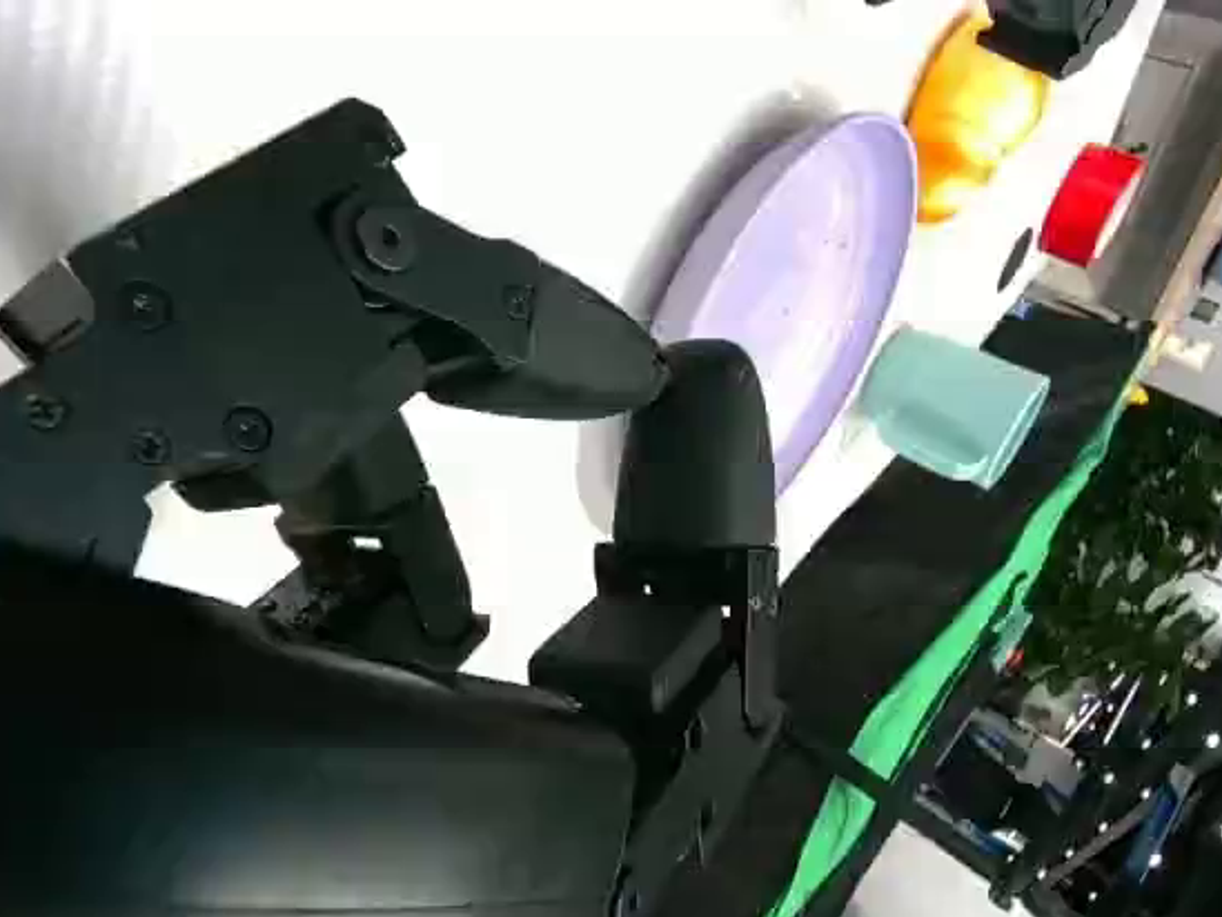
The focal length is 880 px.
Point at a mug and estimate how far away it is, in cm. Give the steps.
Location: (951, 401)
Edges: (922, 465), (972, 348)
Apparent span = sqrt((972 - 922)^2 + (465 - 348)^2) = 127 px
Physical span ≈ 8.2 cm
Depth = focal length * physical span / apparent span = 880 * 8.2 / 127 = 56.8 cm
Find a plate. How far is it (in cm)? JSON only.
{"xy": [795, 254], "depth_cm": 36.3}
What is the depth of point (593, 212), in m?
0.25
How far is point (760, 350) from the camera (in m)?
0.39
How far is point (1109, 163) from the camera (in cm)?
71.6
